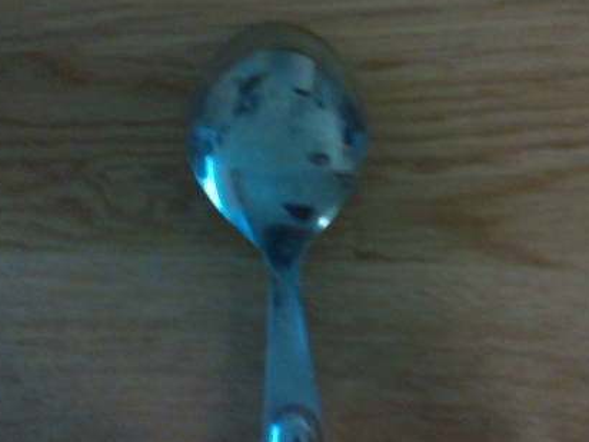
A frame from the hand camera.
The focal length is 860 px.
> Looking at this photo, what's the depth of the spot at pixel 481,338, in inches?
7.9
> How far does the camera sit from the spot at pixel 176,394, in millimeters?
201
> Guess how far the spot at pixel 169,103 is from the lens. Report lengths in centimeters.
22.1
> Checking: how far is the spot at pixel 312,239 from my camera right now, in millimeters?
202
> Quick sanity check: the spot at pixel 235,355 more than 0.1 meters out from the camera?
Yes
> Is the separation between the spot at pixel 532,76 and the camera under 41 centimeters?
Yes
